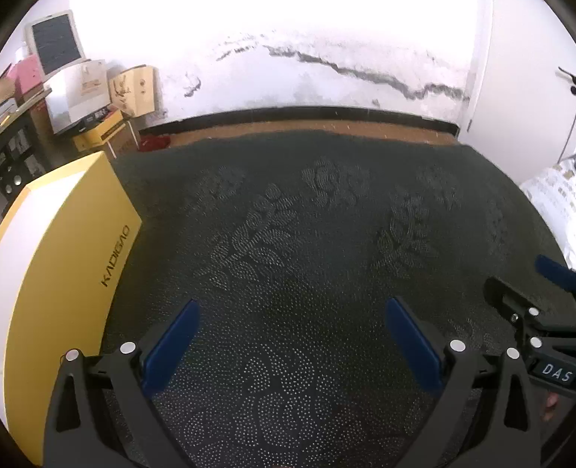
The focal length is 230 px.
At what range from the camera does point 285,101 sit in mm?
1308

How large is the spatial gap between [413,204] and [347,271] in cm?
13.2

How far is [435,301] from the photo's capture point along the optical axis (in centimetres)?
17.2

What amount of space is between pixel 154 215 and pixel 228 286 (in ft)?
0.486

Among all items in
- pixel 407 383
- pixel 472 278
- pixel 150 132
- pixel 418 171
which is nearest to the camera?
pixel 407 383

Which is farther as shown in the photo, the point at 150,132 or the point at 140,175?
the point at 150,132

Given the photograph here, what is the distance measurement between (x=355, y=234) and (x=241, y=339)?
5.77 inches

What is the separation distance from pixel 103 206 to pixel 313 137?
1.049ft

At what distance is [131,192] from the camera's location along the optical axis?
11.37 inches

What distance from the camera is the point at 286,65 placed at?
111.5 cm

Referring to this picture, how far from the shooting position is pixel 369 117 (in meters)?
1.367

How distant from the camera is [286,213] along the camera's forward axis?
0.807 feet

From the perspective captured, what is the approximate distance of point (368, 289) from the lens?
0.610 feet

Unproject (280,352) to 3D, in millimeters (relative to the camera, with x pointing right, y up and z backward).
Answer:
(-6, -89, -156)

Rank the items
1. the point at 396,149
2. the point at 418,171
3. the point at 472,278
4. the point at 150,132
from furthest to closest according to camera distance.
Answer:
the point at 150,132
the point at 396,149
the point at 418,171
the point at 472,278

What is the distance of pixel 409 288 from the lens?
0.600 feet

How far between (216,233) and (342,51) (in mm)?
1425

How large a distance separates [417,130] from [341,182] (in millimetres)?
1573

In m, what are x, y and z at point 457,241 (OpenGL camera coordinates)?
(0.196, -0.009, -0.212)

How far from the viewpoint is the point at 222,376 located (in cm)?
14.3

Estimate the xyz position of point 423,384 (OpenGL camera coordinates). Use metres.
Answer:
(0.051, -0.056, -0.060)

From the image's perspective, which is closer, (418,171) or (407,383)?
(407,383)
